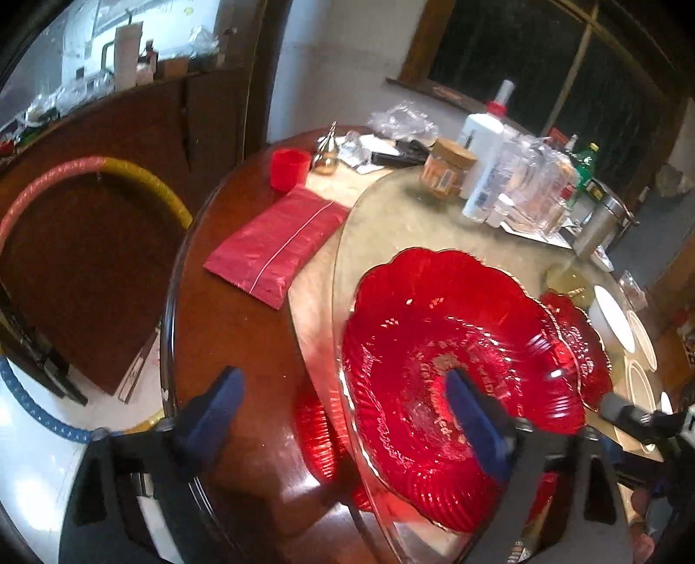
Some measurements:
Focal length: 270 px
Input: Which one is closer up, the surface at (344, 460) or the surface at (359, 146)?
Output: The surface at (344, 460).
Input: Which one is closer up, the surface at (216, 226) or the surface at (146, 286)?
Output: The surface at (216, 226).
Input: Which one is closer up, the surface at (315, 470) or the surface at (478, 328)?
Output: The surface at (315, 470).
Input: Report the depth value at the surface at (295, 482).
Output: 0.141m.
